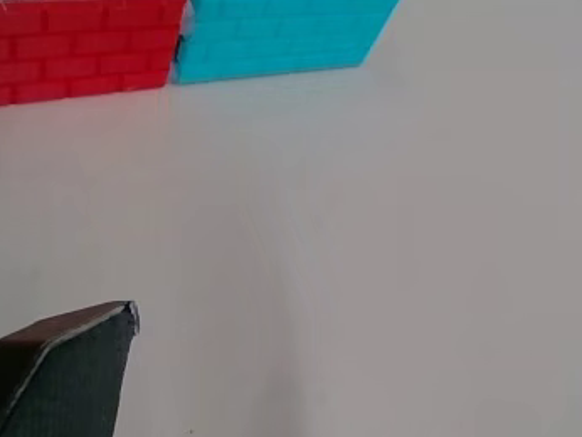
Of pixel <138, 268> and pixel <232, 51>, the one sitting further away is pixel <232, 51>.
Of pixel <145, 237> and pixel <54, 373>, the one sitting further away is pixel <145, 237>.
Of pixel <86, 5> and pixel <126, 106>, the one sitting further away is pixel <126, 106>.
